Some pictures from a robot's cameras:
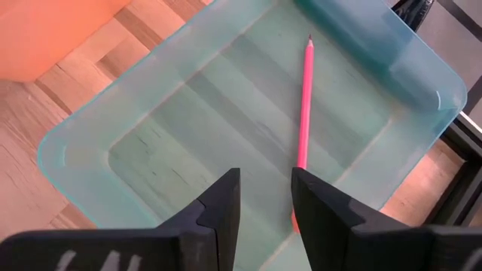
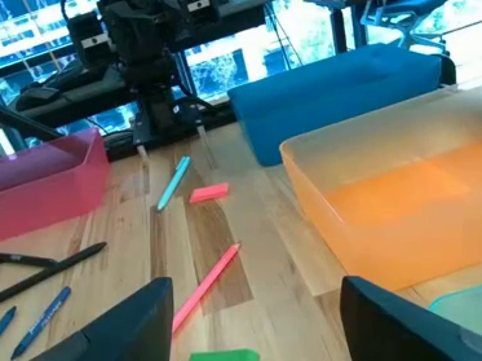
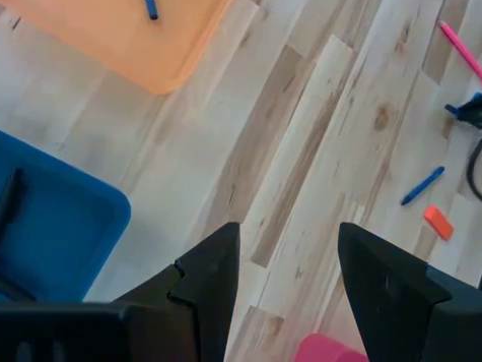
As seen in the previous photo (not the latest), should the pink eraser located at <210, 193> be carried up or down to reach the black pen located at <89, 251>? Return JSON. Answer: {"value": "down"}
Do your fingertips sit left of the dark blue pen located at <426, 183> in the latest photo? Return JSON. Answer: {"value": true}
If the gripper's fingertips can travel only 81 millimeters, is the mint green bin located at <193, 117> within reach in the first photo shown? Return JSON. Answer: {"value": false}
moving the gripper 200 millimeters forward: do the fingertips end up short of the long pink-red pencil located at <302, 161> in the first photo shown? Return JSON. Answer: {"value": false}
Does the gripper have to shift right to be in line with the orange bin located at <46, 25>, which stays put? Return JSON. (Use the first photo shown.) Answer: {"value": false}
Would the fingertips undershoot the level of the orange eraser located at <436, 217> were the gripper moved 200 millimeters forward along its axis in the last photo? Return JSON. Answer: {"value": true}
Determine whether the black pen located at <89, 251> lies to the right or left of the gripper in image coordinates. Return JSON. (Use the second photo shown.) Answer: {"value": "left"}
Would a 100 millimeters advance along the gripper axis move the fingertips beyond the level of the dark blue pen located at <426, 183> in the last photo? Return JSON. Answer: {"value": false}
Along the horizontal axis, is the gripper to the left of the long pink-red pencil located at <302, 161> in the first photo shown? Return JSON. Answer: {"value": true}
